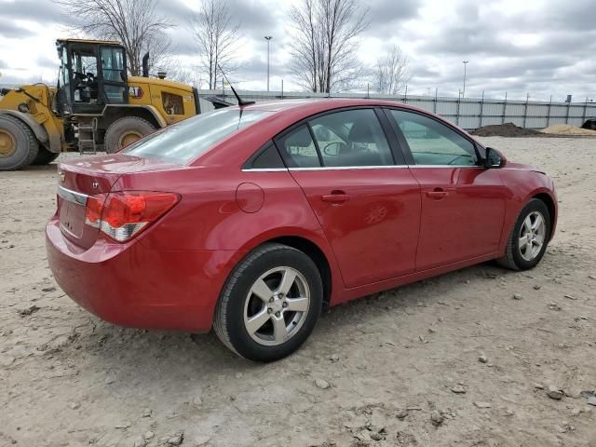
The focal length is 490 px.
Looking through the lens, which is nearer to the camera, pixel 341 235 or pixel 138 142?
pixel 341 235

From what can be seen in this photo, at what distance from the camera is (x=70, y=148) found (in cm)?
1250

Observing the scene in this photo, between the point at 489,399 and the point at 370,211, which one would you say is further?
the point at 370,211

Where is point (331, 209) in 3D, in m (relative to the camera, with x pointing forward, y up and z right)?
(2.94, 0.09, 0.20)

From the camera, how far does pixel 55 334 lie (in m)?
3.20

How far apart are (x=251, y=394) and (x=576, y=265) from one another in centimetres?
353

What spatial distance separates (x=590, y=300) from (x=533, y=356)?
4.00 ft

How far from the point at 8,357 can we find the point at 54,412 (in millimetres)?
736

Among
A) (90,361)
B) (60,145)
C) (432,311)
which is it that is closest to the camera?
(90,361)

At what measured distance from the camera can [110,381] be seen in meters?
2.69

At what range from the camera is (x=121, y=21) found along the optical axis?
2598cm

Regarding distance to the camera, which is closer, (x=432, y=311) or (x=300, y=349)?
(x=300, y=349)

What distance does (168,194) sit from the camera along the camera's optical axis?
95.7 inches

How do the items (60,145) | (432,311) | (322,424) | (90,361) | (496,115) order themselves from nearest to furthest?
(322,424) → (90,361) → (432,311) → (60,145) → (496,115)

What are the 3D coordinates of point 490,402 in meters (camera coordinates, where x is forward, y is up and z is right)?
(2.47, -0.91, 0.97)

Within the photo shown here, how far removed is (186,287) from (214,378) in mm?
586

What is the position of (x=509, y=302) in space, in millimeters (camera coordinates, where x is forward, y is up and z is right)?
(3736, -601, 1617)

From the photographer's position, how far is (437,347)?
304cm

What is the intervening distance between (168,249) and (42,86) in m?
12.0

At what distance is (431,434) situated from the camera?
2248 millimetres

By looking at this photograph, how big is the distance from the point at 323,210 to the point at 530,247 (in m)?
2.49

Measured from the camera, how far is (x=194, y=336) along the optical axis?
10.4ft

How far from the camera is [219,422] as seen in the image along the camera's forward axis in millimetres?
2326
